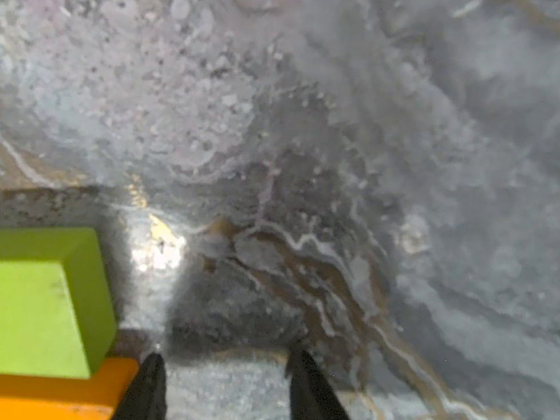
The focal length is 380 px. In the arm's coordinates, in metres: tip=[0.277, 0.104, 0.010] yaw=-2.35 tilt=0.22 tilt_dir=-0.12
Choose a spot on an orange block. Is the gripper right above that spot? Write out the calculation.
Orange block: at (18, 415)
Spot straight below the gripper: (234, 363)
Error right in the image ≈ -0.053 m
Error up in the image ≈ -0.010 m
Image right, in the arm's axes = (cos(yaw), sin(yaw)) = (cos(-2.35), sin(-2.35)) = (-0.703, -0.711)
Image up, in the arm's axes = (-sin(yaw), cos(yaw)) = (0.711, -0.703)
Move = error right · image right + error up · image up = -0.053 · (-0.703, -0.711) + (-0.010) · (0.711, -0.703) = (0.030, 0.045) m
New position = tip + move = (0.277, 0.104) + (0.030, 0.045) = (0.307, 0.149) m
Distance to move = √(0.030² + 0.045²) = 0.054 m
Lined up (within 0.02 m)? 0.054 ≥ 0.02, so no
